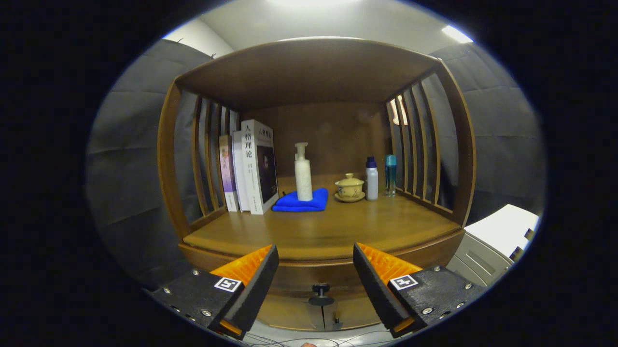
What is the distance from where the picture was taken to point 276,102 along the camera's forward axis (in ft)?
1.46

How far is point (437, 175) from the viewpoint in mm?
262

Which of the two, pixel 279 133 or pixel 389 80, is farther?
pixel 279 133

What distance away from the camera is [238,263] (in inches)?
3.82

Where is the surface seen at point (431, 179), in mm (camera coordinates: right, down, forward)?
(280, -3, 297)

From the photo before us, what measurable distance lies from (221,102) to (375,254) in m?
0.52

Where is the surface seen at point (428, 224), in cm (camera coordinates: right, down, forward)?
(21.9, 9.7, 22.7)

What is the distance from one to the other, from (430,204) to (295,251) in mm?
314

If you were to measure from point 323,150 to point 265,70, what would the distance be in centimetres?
34.6

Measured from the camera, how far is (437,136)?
0.25 metres

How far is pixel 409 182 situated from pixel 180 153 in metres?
1.06

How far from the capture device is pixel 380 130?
0.50m

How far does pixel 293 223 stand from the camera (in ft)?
1.04

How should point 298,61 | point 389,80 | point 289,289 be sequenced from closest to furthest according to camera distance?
1. point 289,289
2. point 298,61
3. point 389,80

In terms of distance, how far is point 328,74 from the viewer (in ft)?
0.92

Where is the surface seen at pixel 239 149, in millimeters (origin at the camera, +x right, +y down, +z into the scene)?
(-180, -86, 356)

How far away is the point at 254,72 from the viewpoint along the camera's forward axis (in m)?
0.24

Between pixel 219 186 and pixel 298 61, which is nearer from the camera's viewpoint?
pixel 298 61

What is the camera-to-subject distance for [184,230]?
8.61 inches

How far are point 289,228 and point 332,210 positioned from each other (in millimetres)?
127

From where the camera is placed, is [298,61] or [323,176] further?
[323,176]

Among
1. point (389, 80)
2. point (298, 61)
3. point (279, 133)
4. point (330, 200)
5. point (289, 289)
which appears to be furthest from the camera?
point (279, 133)

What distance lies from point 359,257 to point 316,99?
1.640 ft
